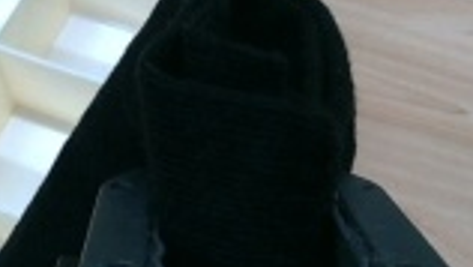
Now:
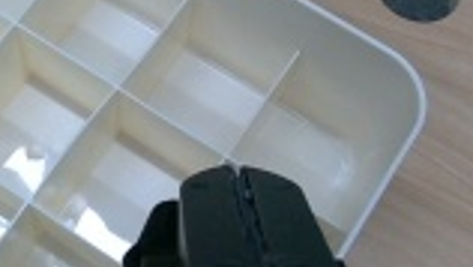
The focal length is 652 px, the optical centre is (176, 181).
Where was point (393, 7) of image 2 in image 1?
out of view
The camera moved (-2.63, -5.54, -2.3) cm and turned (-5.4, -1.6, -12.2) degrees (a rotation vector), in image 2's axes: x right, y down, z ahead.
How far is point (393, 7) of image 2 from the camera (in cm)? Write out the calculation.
In image 1: out of view, so can't triangulate
Estimated depth ≈ 37.2 cm
